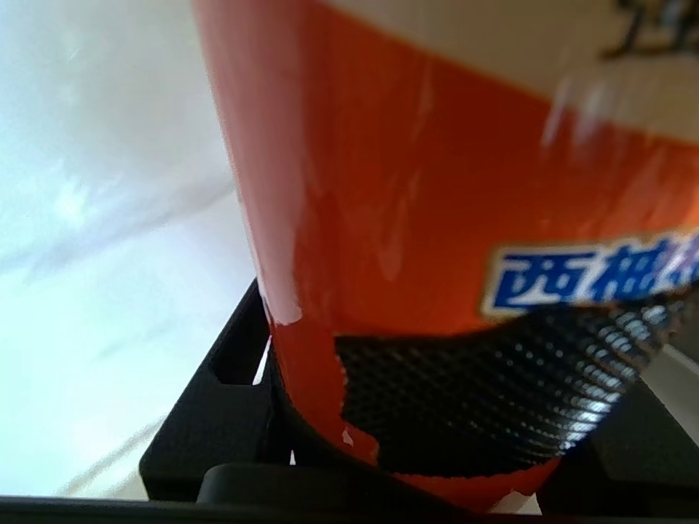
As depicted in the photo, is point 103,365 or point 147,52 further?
point 103,365

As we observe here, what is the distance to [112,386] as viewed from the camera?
52.0cm

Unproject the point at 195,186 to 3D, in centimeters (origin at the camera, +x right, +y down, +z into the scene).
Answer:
(-14.4, -7.1, 45.1)

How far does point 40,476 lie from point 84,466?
4.4cm

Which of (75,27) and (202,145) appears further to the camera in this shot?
(202,145)

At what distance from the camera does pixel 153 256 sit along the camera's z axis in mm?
467

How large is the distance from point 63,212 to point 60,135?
0.066 metres

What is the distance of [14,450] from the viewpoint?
1.637 ft

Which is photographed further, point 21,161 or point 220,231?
point 220,231

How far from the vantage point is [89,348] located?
0.483 m

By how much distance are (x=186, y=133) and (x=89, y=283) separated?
168mm

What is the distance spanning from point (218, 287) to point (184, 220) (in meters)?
0.093

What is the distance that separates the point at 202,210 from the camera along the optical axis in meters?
0.468

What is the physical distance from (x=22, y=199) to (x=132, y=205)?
81 mm

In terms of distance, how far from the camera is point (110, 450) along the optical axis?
22.32 inches

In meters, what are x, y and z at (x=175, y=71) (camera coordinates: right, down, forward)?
(-0.141, -0.155, 0.390)

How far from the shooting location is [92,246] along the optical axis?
0.432 meters

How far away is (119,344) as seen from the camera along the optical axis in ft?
1.632

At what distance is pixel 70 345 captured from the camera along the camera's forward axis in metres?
0.470

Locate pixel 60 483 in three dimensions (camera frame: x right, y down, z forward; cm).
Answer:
(-33.5, 25.8, 55.4)

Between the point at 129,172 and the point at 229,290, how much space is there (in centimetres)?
17.1
